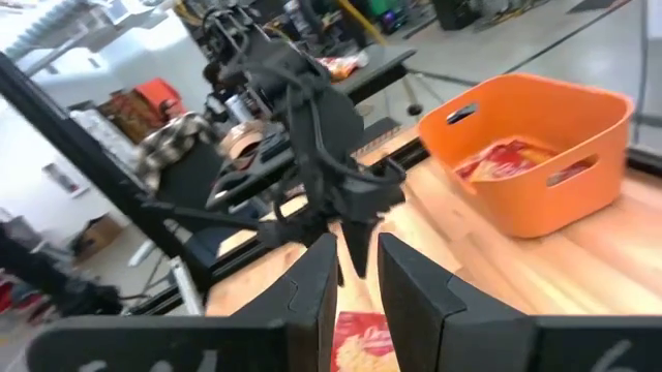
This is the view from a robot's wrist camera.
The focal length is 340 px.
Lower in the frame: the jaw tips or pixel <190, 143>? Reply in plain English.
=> The jaw tips are lower in the frame.
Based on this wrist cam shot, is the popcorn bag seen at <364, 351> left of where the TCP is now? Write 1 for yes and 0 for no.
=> 0
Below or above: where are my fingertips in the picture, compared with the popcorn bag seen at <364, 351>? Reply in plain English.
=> The fingertips appear above the popcorn bag seen at <364, 351> in the picture.
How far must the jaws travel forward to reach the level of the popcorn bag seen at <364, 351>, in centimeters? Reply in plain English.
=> Projected onto the approach axis, the distance from the fingertips to the popcorn bag seen at <364, 351> comes to 22.2 centimeters.
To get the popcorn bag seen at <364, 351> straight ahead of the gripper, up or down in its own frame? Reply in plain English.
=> In gripper coordinates, pointing straight at the popcorn bag seen at <364, 351> requires the gripper to move down.
